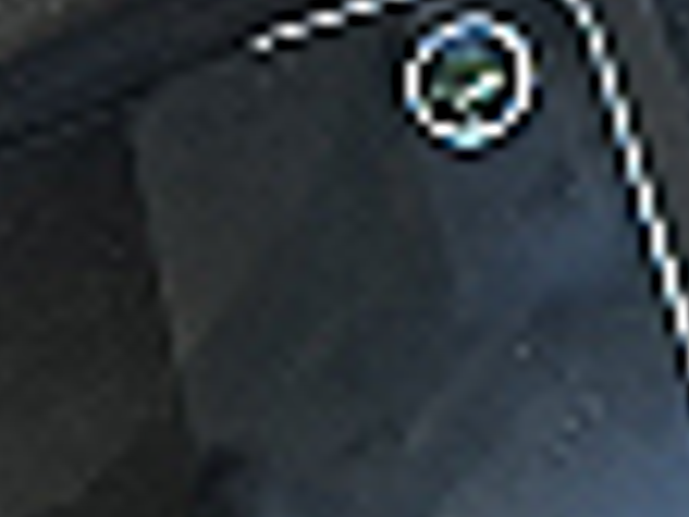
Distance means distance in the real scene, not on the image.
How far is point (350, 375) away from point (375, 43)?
0.15 metres

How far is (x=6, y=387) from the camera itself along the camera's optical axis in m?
0.60

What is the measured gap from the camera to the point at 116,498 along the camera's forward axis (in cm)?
55.6

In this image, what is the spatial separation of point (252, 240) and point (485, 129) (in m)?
0.12

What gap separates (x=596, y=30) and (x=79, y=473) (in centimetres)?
34.3

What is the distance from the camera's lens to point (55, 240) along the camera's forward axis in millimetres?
607

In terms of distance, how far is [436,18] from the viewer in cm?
48.8

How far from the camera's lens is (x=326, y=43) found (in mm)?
511

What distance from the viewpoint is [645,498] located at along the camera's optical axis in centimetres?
43.4

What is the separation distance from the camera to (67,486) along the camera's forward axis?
568mm

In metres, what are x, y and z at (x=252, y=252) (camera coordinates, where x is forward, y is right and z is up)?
(0.513, -0.045, 0.003)

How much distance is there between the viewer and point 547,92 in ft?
1.53

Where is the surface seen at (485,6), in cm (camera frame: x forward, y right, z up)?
(47.9, 6.2, 11.1)

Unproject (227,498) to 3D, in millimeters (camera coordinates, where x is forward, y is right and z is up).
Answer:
(500, -55, -113)

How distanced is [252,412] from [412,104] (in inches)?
6.32

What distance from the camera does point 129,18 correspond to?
85.6 centimetres
